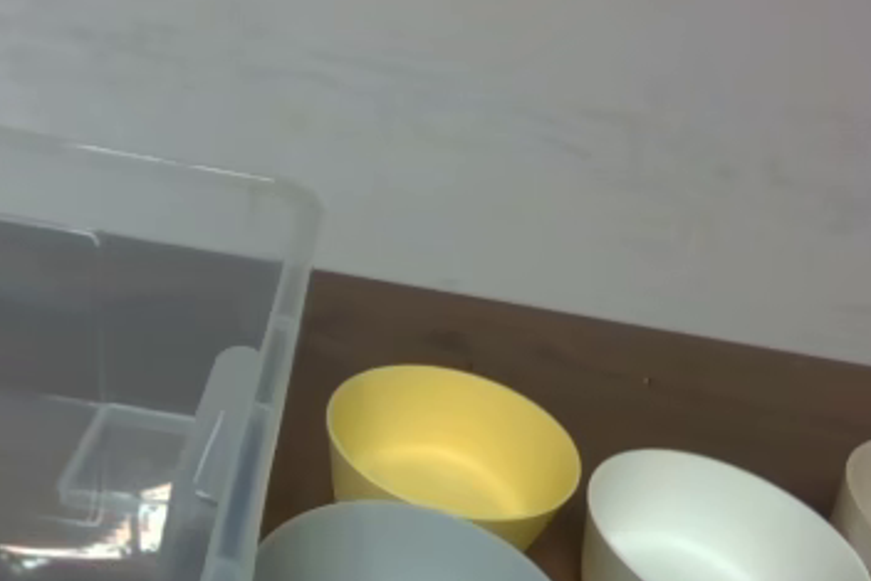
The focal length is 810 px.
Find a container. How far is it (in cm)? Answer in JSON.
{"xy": [713, 552], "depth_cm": 38.4}
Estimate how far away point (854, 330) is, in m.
0.61
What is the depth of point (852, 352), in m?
0.62
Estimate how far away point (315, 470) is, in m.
0.40
